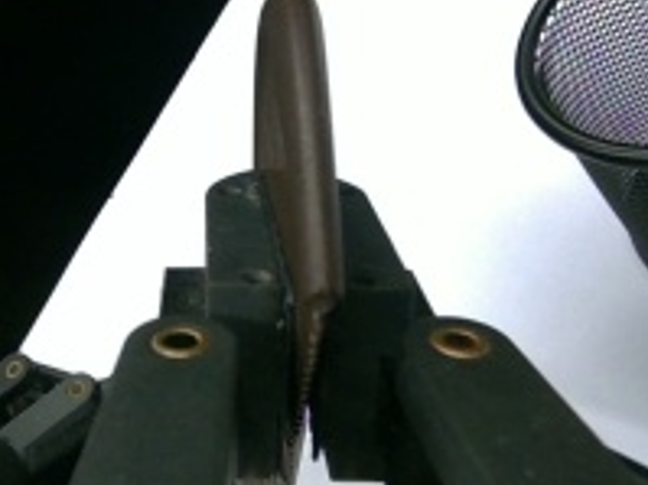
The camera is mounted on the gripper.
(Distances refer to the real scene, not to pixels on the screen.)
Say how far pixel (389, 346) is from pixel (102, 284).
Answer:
Roughly 40.5 centimeters.
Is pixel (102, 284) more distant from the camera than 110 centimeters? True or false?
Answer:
False
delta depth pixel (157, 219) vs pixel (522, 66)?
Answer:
The gap is 24.7 centimeters.
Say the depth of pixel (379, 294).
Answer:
Somewhere near 8.0 centimeters.
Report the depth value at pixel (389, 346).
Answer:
Close to 8.1 centimeters.
